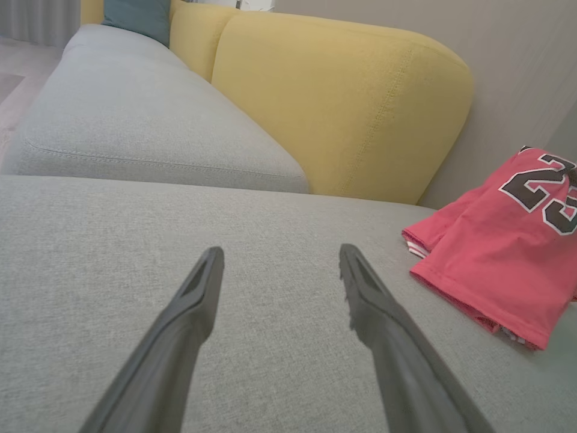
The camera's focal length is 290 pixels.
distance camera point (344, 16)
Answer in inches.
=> About 45.3in from the camera.
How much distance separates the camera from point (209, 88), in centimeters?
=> Close to 111.6cm.
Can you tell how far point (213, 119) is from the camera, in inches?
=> 27.4in.
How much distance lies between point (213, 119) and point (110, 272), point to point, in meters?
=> It comes to 0.568m.
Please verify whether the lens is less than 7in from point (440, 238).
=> No.
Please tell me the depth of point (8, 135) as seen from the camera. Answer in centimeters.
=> Maybe 105.4cm.
